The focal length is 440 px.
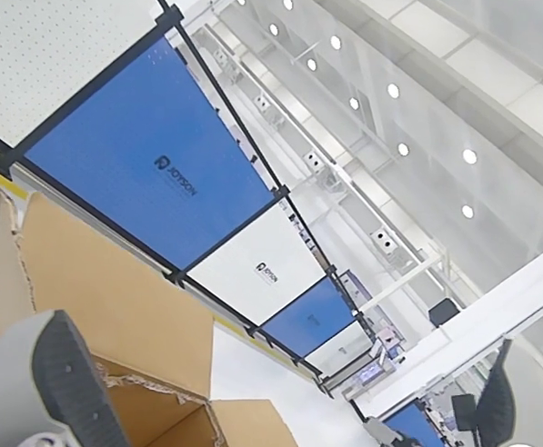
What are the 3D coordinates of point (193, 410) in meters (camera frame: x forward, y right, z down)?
(0.536, -0.103, 0.241)

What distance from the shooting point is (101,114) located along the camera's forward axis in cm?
242.8

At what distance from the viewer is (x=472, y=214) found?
8442 mm

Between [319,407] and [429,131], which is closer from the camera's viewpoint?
[319,407]

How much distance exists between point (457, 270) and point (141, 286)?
8476 millimetres

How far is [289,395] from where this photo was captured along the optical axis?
415.3cm

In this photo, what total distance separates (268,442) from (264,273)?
3.399 m

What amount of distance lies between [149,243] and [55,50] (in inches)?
53.55

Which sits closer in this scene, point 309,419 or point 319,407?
point 309,419

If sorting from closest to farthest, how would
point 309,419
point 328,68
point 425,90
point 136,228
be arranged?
point 136,228 < point 309,419 < point 425,90 < point 328,68

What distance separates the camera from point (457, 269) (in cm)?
810.8

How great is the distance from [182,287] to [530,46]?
6.146 metres

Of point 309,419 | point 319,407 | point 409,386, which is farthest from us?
point 409,386

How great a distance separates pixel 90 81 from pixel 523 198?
273.00 inches

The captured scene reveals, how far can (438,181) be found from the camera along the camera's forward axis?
28.868ft

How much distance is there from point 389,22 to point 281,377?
6316 millimetres

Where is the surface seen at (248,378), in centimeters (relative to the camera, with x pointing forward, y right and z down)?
(347.6, -19.1, 127.8)

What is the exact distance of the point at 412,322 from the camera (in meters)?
7.837

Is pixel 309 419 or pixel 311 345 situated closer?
pixel 309 419

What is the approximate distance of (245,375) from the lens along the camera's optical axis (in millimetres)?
3431

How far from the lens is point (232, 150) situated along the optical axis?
9.727 feet

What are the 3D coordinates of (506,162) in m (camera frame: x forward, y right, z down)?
(7.081, 3.730, -0.986)

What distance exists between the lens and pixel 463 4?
23.780ft
